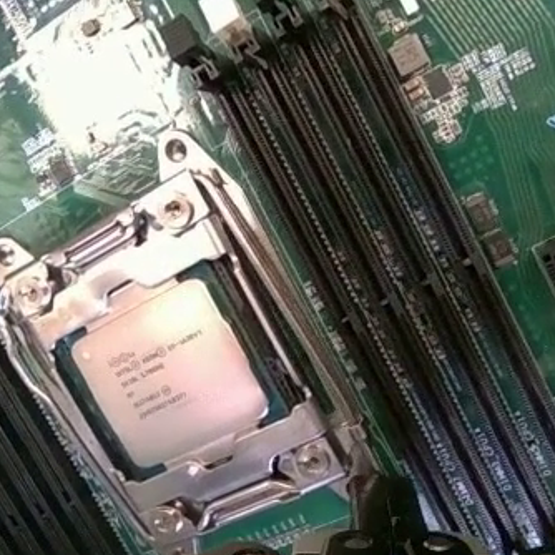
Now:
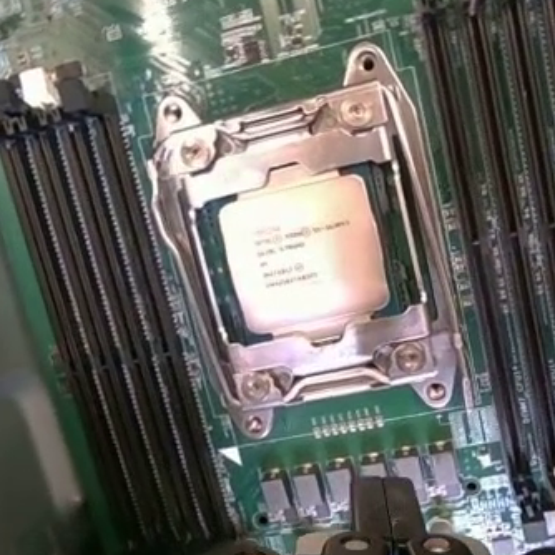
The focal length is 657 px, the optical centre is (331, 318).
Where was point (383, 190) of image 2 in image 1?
[231, 285]
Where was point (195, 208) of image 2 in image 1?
[49, 350]
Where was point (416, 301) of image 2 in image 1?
[300, 399]
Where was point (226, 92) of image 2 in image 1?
[50, 219]
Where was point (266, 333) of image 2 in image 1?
[157, 464]
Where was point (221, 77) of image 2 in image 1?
[41, 205]
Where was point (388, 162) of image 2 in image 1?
[224, 255]
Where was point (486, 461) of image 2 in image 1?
hidden
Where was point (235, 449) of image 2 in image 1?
out of view
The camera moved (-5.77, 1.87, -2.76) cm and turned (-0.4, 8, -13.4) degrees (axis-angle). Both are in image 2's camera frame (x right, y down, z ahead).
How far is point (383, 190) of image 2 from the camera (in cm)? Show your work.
Same point in image 1: (231, 285)
Lens distortion: small
With the camera's turn undone = (231, 285) rotated by (0.4, -8, 13.4) degrees = (147, 245)
Shift in x = 147 - 383 = -236 px
Pixels from centre = 147 - 331 = -184 px
Depth = (focal length * move right - pixels from centre * move ahead) / shift = (657 * (-5.77) - (-184) * (-2.76)) / (-236) = (-3790.89 - 507.84) / (-236) = -4298.73 / (-236) = 18.2 cm
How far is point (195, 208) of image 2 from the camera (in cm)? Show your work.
Same point in image 1: (49, 350)
Lens distortion: small
With the camera's turn undone = (49, 350) rotated by (0.4, -8, 13.4) degrees = (-66, 265)
Shift in x = -66 - 195 = -261 px
Pixels from centre = -66 - 331 = -397 px
Depth = (focal length * move right - pixels from centre * move ahead) / shift = (657 * (-5.77) - (-397) * (-2.76)) / (-261) = (-3790.89 - 1095.72) / (-261) = -4886.61 / (-261) = 18.7 cm
